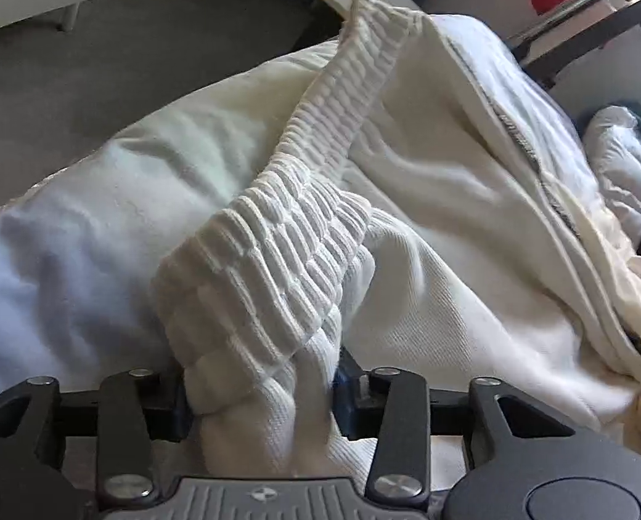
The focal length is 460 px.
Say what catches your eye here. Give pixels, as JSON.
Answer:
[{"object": "white garment", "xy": [433, 196]}, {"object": "ribbed elastic waistband", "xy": [291, 258]}]

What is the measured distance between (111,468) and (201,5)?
6.298 ft

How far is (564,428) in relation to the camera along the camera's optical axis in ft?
0.25

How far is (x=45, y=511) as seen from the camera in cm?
4.9

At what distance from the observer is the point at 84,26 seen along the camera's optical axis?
1.21 meters

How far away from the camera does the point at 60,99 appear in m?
1.04

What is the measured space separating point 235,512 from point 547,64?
95.3cm

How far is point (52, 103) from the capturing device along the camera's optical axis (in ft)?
3.35

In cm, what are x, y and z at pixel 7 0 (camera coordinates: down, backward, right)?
(-59.0, -74.5, -68.7)

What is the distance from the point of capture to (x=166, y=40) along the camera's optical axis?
1391 mm

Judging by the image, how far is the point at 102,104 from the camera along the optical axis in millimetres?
1119

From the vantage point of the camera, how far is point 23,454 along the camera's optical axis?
0.06m

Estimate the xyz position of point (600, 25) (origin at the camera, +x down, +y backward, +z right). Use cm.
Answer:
(-44.1, -69.5, 56.1)

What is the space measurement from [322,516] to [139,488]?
0.089 ft

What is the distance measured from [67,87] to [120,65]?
0.684 feet
